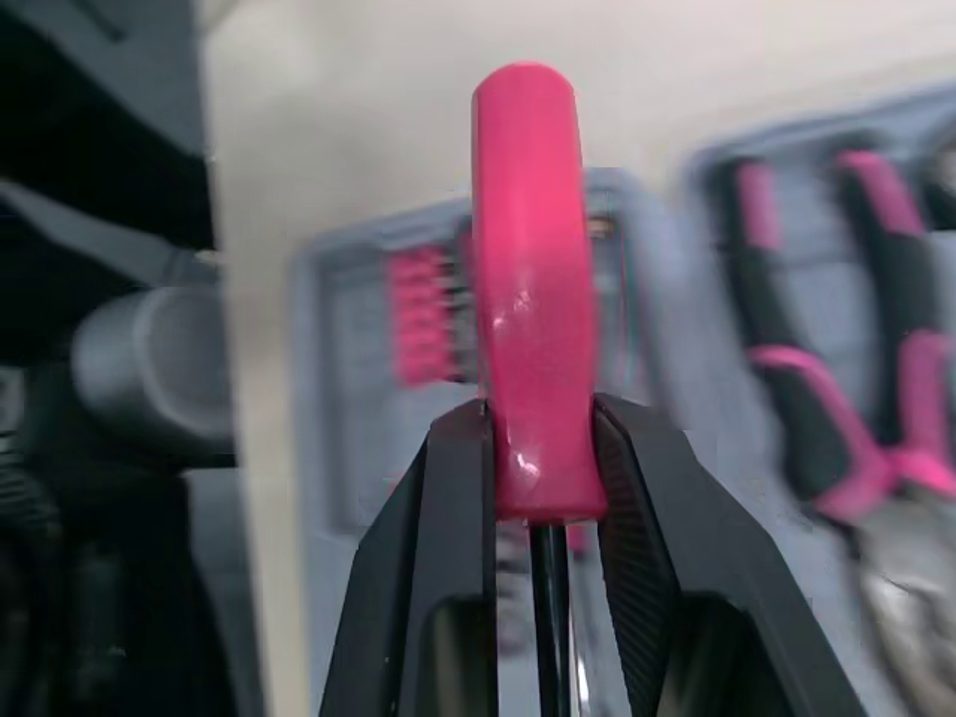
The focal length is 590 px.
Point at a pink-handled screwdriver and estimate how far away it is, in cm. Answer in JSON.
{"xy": [526, 269], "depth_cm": 9.7}
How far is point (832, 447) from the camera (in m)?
0.149
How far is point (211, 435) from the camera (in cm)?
30.5
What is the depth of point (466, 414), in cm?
8.9
